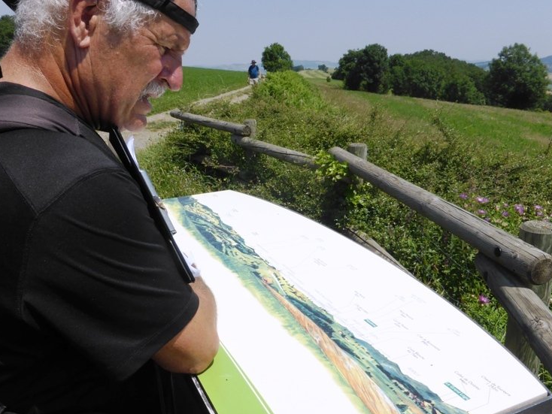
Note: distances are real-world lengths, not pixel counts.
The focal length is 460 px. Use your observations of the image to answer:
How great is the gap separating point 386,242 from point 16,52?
3438mm

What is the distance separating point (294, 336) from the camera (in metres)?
1.64

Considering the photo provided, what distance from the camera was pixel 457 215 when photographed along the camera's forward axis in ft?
8.57

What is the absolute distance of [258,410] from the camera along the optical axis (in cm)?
128

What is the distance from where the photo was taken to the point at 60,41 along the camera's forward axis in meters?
1.22

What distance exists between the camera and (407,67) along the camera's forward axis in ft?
244

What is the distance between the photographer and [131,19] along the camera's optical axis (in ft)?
4.02

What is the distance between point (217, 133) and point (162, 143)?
157 centimetres

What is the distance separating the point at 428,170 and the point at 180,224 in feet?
11.5

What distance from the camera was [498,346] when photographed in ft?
5.32

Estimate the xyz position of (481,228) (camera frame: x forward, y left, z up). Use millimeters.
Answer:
(2323, -1015, -105)

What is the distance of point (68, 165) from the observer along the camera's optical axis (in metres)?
0.97

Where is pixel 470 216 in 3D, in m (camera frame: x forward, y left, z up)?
(2.52, -1.04, -0.05)

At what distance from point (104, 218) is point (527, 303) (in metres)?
1.66

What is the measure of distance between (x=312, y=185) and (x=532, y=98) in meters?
63.8

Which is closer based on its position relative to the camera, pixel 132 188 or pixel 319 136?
pixel 132 188

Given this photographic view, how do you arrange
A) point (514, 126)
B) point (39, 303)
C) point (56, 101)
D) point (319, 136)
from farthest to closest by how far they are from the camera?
point (514, 126), point (319, 136), point (56, 101), point (39, 303)

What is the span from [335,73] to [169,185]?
78.6m

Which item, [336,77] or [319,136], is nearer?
[319,136]

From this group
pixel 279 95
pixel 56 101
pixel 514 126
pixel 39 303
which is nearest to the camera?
pixel 39 303

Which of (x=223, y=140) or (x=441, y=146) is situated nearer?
(x=441, y=146)

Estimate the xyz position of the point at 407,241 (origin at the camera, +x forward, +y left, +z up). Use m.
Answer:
(4.01, -1.13, -0.30)

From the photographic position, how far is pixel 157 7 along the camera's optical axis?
1.25m
